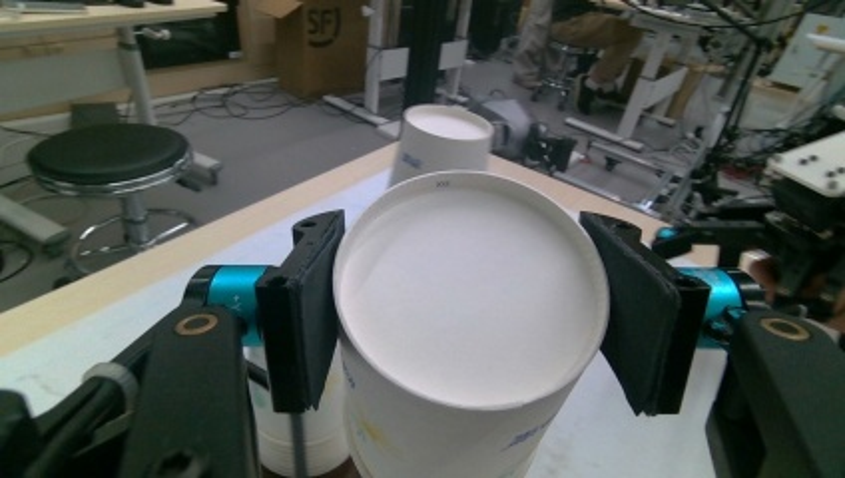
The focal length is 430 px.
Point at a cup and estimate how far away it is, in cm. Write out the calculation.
Position in the image: (469, 329)
Edge pixels: (339, 323), (606, 323)
Apparent span = 606 - 339 = 267 px
Real span ≈ 5.0 cm
Distance from the camera = focal length · real span / apparent span = 430 · 5.0 / 267 = 8.1 cm
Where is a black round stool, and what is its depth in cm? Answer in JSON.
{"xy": [108, 158], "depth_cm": 94.6}
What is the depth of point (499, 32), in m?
3.58
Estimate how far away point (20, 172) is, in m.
1.57
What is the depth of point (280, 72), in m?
2.62
